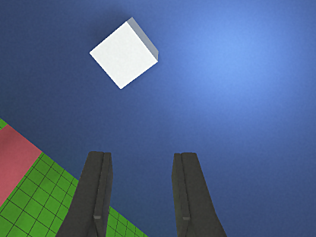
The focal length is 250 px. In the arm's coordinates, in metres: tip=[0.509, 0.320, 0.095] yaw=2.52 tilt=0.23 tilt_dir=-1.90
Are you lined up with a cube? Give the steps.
Cube: at (125, 53)
Spot straight below the gripper: (155, 54)
Error right in the picture ~ -0.026 m
Error up in the picture ~ 0.011 m
Picture right, in the arm's axes = (cos(yaw), sin(yaw)) = (cos(2.52), sin(2.52)) = (-0.813, 0.582)
Picture up, in the arm's axes = (-sin(yaw), cos(yaw)) = (-0.582, -0.813)
Move = error right * picture right + error up * picture up = -0.026 * (-0.813, 0.582) + 0.011 * (-0.582, -0.813) = (0.015, -0.024) m
Goal = tip + move = (0.509, 0.320) + (0.015, -0.024) = (0.524, 0.296) m
Length of the move = sqrt(0.015**2 + (-0.024)**2) = 0.028 m
Lined up (within 0.02 m)? 0.028 >= 0.02, so no
